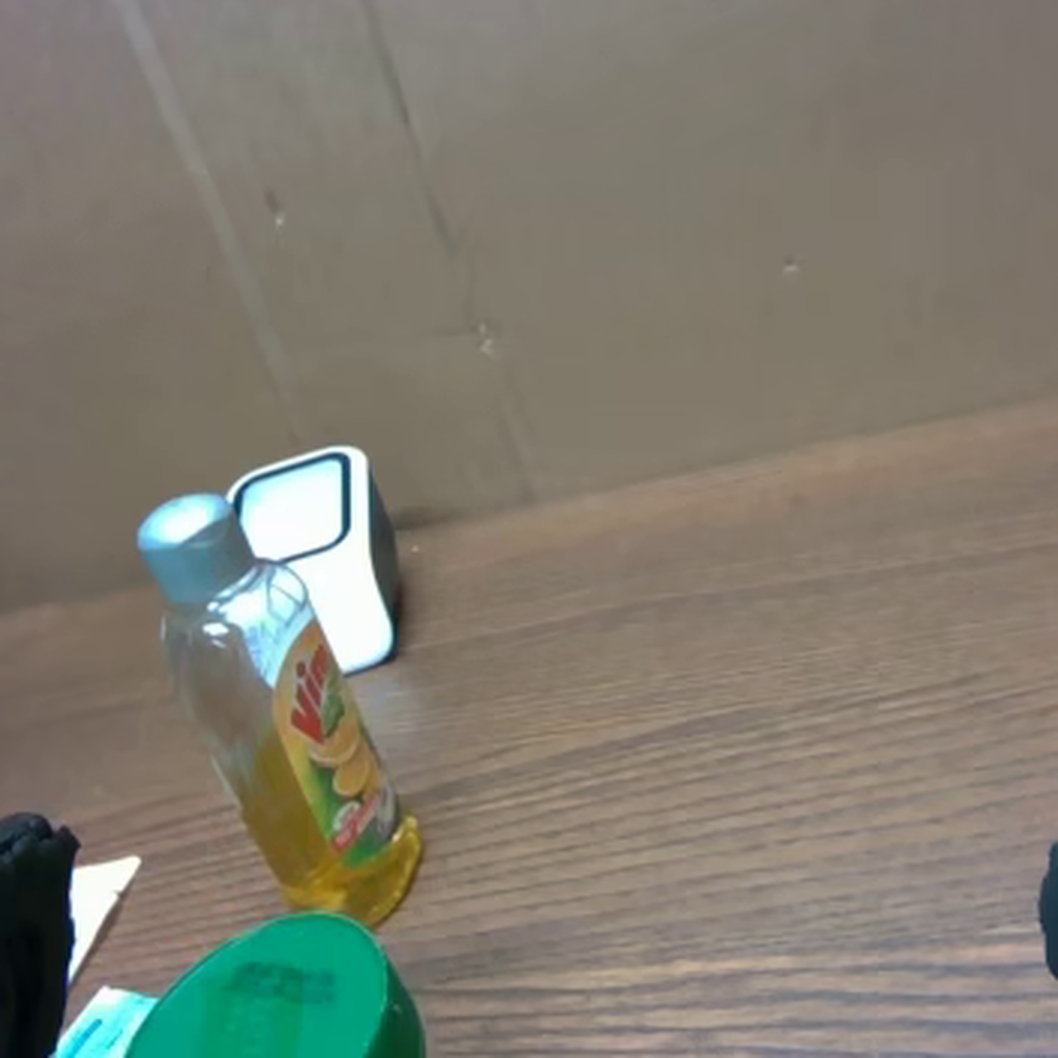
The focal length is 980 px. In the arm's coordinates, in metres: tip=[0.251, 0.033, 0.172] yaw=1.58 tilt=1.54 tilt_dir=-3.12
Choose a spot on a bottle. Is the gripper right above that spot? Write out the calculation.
Bottle: at (262, 684)
Where the gripper would land: below the picture
Offset right in the picture: about -0.133 m
Offset up in the picture: about 0.187 m
Picture right, in the arm's axes = (cos(yaw), sin(yaw)) = (cos(1.58), sin(1.58)) = (-0.009, 1.000)
Picture up, in the arm's axes = (-sin(yaw), cos(yaw)) = (-1.000, -0.009)
Move = offset right * picture right + offset up * picture up = -0.133 * (-0.009, 1.000) + 0.187 * (-1.000, -0.009) = (-0.186, -0.135) m
Goal = tip + move = (0.251, 0.033) + (-0.186, -0.135) = (0.065, -0.102) m
Distance to move = sqrt((-0.186)^2 + (-0.135)^2) = 0.230 m
Lined up (within 0.02 m)? 0.230 >= 0.02, so no
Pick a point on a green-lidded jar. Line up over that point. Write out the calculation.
Green-lidded jar: at (295, 996)
Where the gripper would land: below the picture
Offset right in the picture: about -0.100 m
Offset up in the picture: about 0.082 m
Picture right, in the arm's axes = (cos(yaw), sin(yaw)) = (cos(1.58), sin(1.58)) = (-0.009, 1.000)
Picture up, in the arm's axes = (-sin(yaw), cos(yaw)) = (-1.000, -0.009)
Move = offset right * picture right + offset up * picture up = -0.100 * (-0.009, 1.000) + 0.082 * (-1.000, -0.009) = (-0.081, -0.101) m
Goal = tip + move = (0.251, 0.033) + (-0.081, -0.101) = (0.170, -0.068) m
Distance to move = sqrt((-0.081)^2 + (-0.101)^2) = 0.129 m
Lined up to begin with (within 0.02 m)? 0.129 >= 0.02, so no
